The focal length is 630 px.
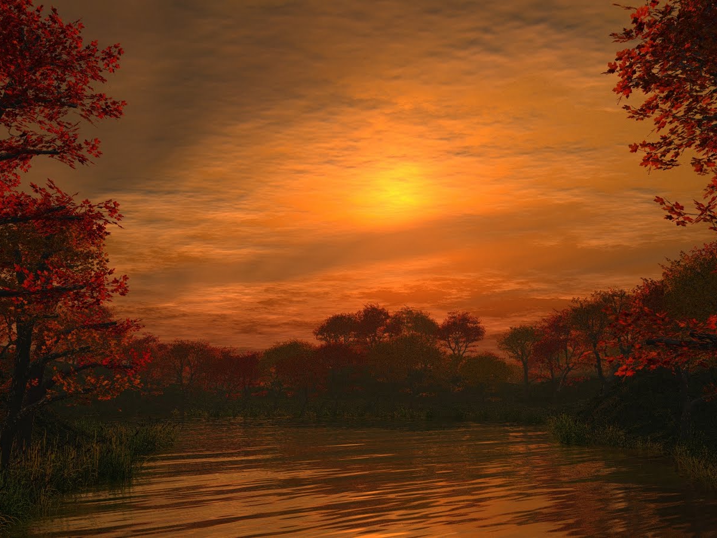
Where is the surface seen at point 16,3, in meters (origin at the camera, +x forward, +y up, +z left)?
(12.74, 5.39, 6.94)

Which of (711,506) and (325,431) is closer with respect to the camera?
(711,506)

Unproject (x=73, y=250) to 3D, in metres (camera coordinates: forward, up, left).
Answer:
(26.45, 0.79, 12.00)

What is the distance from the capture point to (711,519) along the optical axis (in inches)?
610

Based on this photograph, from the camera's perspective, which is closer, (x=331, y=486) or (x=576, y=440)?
(x=331, y=486)

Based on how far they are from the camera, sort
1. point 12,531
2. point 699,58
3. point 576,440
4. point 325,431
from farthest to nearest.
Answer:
point 325,431
point 576,440
point 12,531
point 699,58

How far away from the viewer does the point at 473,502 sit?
17.5m

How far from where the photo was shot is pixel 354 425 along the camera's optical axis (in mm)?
55283

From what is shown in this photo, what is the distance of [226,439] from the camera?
146ft

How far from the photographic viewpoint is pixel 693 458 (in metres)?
23.3

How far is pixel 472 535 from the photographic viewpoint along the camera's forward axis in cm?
1333

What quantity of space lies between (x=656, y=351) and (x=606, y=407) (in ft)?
121

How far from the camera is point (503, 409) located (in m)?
73.8

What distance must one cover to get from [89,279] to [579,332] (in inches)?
2373

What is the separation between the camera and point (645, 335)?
1174cm

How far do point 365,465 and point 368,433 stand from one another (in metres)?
19.7

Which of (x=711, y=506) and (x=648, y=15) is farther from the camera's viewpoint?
(x=711, y=506)

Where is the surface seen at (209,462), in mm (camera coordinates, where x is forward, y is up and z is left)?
(30103, -9215, 7112)

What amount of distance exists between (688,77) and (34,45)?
12890mm

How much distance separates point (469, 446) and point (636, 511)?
19.8 meters

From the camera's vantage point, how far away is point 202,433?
49774mm

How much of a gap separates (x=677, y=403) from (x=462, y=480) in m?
26.8

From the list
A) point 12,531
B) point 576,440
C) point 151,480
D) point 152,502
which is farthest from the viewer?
point 576,440
